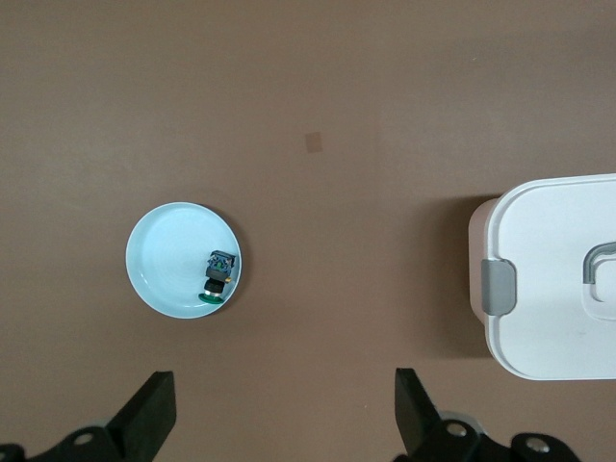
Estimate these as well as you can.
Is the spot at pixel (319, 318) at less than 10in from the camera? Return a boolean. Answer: False
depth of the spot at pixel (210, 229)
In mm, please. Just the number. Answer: 590
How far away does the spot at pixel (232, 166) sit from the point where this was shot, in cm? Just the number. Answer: 58.0
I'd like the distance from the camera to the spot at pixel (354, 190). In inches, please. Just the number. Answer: 22.6
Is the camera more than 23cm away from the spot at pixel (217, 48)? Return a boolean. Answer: True
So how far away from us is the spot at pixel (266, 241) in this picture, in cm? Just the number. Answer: 59.0
